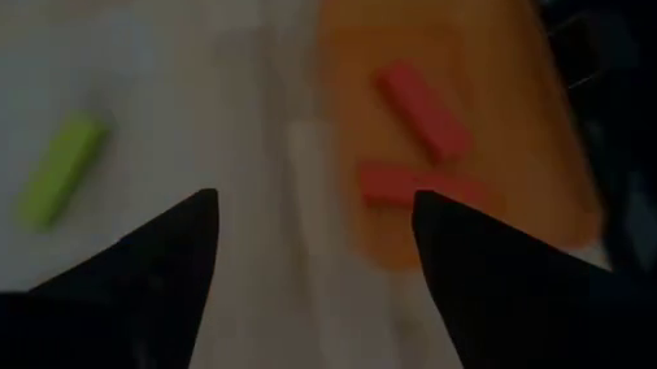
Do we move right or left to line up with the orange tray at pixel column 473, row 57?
right
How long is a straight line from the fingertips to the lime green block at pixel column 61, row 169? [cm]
22.2
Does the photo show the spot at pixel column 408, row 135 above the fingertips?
yes
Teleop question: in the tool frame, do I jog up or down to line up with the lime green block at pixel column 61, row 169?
down
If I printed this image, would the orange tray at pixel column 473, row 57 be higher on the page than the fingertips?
yes
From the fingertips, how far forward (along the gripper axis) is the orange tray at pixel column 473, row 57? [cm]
20.7
